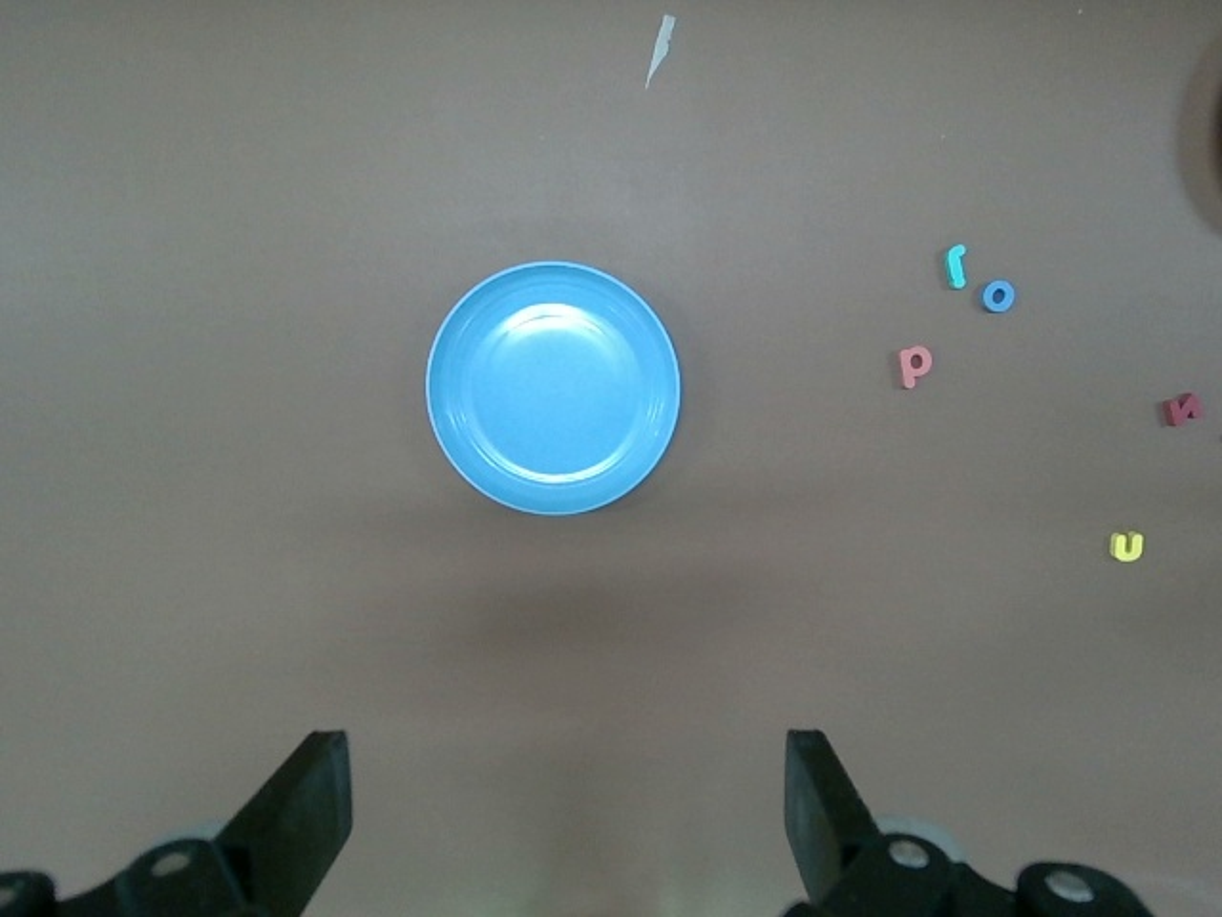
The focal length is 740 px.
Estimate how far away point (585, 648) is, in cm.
64.2
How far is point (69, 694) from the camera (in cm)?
64.2
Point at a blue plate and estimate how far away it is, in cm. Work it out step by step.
Location: (554, 367)
Opposite edges: (426, 387), (678, 387)
Apparent size = 678 - 426 = 252 px
Actual size ~ 19.7 cm
Distance = focal length * actual size / apparent size = 740 * 19.7 / 252 = 57.8 cm
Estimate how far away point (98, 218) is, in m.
0.57
